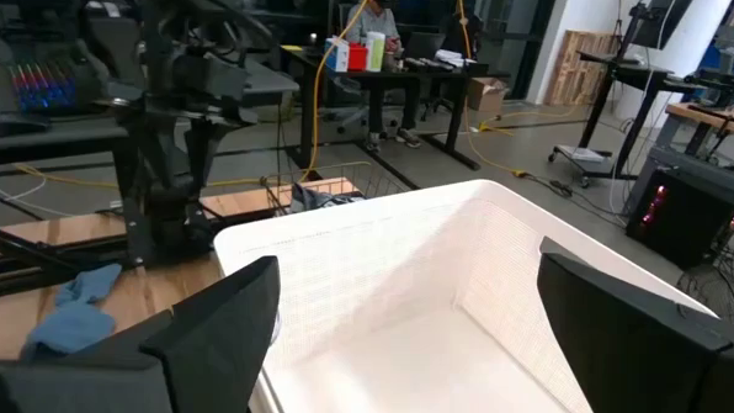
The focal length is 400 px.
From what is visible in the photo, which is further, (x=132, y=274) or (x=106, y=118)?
(x=106, y=118)

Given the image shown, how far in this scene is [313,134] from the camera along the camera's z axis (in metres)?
2.634

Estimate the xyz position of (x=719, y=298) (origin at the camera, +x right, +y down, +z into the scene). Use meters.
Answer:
(1.146, 0.300, 1.249)

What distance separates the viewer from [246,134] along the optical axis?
3.444 metres

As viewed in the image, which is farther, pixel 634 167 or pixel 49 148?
pixel 634 167

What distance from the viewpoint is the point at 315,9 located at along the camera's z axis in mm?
3552

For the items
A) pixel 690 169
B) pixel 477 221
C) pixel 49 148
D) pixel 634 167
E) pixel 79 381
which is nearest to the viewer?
pixel 79 381

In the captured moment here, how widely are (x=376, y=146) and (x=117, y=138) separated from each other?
2.626 meters

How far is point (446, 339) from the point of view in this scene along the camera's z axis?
56.4 centimetres

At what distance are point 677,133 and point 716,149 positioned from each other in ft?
0.843

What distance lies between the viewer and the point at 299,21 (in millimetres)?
3509

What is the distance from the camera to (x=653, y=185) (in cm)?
246.7

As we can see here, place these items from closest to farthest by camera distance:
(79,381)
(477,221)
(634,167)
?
(79,381)
(477,221)
(634,167)

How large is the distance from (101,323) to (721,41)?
698.1 centimetres

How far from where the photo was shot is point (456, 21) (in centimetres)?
335.2

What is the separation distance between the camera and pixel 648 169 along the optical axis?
2.666m

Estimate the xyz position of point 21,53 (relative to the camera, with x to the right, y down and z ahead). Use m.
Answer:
(-2.349, -1.040, 2.737)

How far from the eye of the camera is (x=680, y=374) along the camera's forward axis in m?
0.062

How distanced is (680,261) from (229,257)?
9.403ft

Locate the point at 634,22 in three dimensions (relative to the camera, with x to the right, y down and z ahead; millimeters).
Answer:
(1975, -1353, 2825)

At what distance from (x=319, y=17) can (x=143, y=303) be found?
3.501 meters

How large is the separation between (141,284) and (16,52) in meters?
3.156

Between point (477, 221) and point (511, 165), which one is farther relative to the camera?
point (511, 165)
